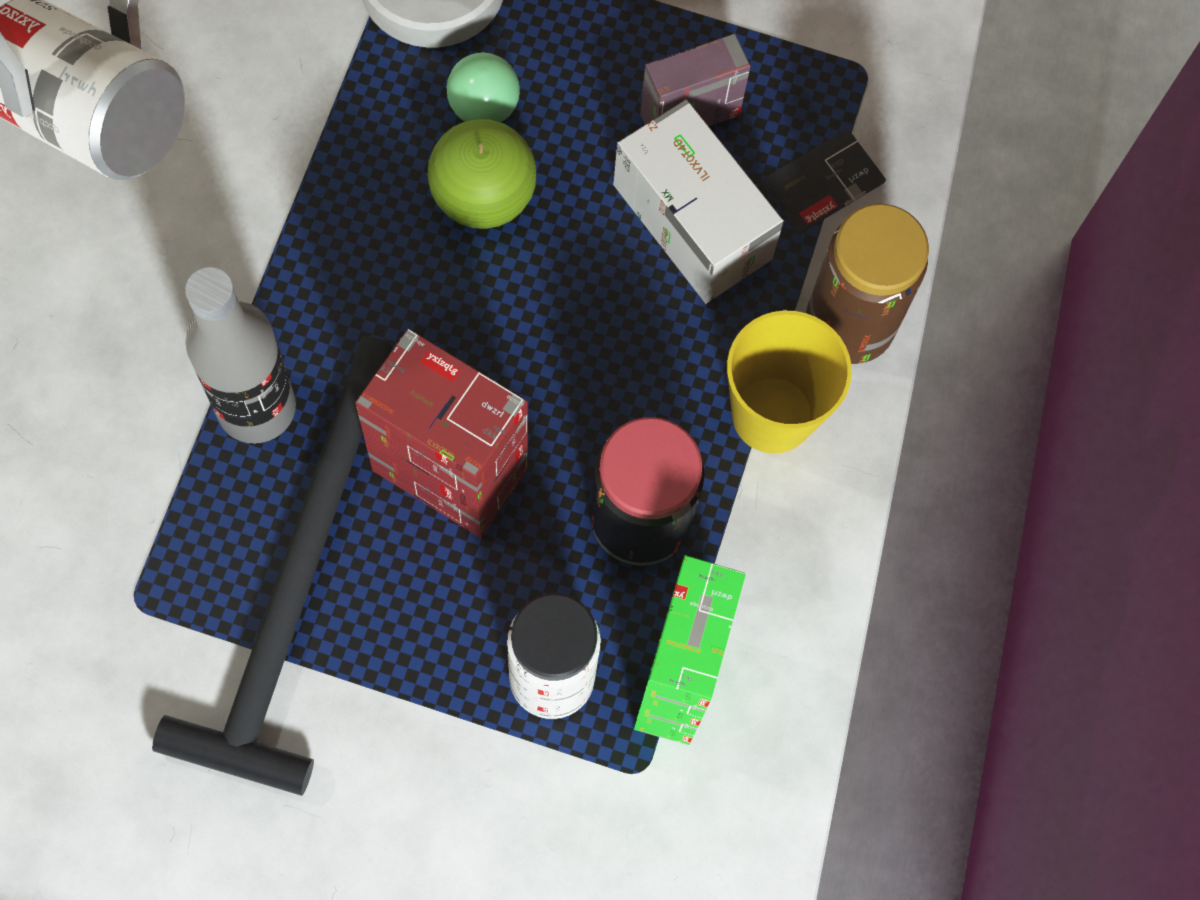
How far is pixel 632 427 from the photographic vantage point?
1.364 m

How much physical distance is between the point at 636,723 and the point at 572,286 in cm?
34.7

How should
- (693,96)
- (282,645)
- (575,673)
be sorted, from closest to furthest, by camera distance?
(575,673) → (282,645) → (693,96)

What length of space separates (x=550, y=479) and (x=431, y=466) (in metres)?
0.144

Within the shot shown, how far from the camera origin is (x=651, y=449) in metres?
1.359

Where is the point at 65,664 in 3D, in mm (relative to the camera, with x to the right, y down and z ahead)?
(-385, 154, 1438)

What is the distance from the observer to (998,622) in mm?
2265

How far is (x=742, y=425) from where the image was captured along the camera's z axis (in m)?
1.462

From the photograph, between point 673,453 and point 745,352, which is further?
point 745,352

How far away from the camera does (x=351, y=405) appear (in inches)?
58.13

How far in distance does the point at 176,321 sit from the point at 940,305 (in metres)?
1.129

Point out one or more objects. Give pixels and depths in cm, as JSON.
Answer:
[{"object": "box", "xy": [698, 81], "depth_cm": 150.3}, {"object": "jar", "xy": [646, 491], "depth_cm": 135.0}]

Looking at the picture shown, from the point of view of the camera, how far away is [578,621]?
1309 millimetres

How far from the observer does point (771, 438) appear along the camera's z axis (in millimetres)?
1447

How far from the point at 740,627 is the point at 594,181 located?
0.371 meters

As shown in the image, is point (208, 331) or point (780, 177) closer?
point (208, 331)

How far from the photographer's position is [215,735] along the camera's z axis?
4.598 feet

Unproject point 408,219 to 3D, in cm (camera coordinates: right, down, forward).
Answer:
(-14.9, -17.9, 155.1)
